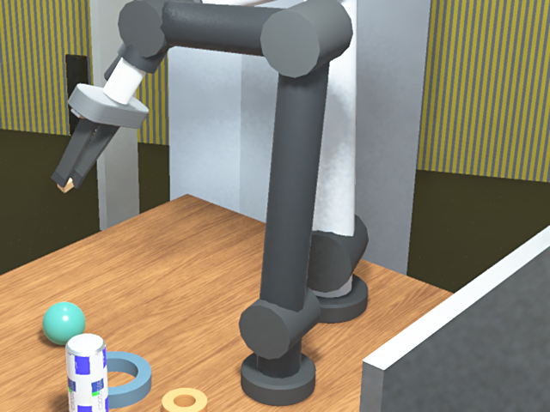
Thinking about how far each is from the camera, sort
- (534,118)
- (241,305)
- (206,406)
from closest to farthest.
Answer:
(206,406)
(241,305)
(534,118)

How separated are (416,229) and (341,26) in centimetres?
277.0

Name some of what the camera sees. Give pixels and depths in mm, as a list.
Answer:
- ball [63, 323]: 1656 mm

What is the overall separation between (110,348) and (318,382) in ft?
1.09

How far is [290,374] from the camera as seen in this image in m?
1.57

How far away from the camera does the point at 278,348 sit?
1.52 m

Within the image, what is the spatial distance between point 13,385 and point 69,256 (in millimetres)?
413

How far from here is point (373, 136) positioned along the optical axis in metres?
3.06

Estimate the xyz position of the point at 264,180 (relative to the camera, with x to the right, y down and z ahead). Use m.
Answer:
(-0.027, -0.063, 2.707)

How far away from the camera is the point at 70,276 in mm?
1895

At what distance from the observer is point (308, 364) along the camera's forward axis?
5.247ft

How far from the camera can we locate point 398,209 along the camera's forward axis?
3.30 m

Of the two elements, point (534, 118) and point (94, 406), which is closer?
point (94, 406)

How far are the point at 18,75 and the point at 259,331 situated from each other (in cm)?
352.8

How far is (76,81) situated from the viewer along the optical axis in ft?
15.48

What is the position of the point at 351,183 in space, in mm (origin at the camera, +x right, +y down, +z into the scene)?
(122, -36, 1720)

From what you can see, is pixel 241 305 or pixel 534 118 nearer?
pixel 241 305

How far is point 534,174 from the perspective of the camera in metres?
4.53
